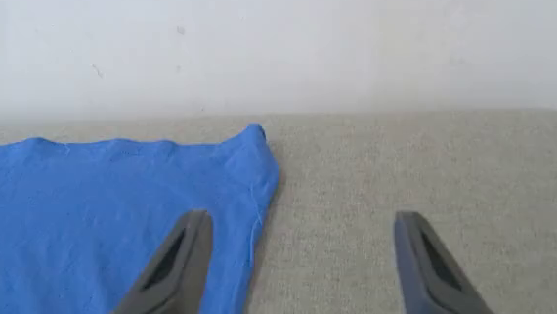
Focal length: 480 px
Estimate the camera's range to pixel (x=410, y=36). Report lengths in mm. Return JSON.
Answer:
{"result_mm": 521}
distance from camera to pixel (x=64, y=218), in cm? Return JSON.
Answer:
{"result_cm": 38.7}
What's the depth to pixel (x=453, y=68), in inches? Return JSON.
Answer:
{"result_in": 21.2}
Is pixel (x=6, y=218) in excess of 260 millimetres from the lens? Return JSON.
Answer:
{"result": true}
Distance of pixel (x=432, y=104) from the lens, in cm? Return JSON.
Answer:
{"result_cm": 57.3}
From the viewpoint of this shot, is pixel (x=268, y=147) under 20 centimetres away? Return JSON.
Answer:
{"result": false}
